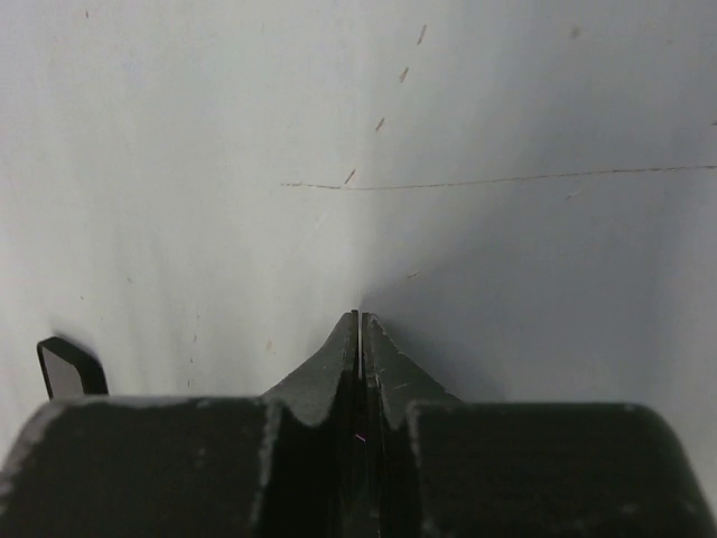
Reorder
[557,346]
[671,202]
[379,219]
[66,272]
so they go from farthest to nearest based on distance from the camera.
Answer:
[66,272]
[379,219]
[557,346]
[671,202]

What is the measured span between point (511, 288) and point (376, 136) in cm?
5.9

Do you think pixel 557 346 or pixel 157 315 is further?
pixel 157 315

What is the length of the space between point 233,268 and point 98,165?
0.358ft

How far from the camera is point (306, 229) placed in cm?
15.6

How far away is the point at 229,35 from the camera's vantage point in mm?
154

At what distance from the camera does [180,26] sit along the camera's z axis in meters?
0.166

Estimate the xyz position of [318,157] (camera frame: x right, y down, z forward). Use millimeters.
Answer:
(-15, -38, 145)

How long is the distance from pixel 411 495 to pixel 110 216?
0.249 m

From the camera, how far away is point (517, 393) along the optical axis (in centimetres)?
12.6

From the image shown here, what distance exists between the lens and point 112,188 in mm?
225

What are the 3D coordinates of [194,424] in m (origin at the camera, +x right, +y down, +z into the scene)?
(-0.013, 0.012, 0.033)

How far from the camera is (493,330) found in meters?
0.125

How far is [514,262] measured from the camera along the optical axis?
117 mm

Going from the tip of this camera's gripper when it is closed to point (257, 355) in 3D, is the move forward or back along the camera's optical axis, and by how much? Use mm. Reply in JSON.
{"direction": "forward", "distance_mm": 42}

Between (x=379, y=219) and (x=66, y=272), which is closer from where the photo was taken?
(x=379, y=219)

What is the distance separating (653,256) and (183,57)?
6.85 inches

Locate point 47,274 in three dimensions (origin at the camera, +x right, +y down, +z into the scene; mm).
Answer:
(-221, 2, 304)

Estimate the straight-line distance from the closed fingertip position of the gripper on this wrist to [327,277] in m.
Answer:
0.020

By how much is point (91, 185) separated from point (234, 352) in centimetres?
12.8

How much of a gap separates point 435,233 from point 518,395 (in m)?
0.052

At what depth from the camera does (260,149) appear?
15.9 centimetres

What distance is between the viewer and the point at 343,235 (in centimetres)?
14.8

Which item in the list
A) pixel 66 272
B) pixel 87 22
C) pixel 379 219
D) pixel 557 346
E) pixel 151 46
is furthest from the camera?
pixel 66 272

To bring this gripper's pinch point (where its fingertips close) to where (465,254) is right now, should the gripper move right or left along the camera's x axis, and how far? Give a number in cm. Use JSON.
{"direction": "right", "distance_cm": 3.0}

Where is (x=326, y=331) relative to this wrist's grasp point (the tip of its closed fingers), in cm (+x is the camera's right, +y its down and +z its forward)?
(-1.3, 0.5, 1.4)
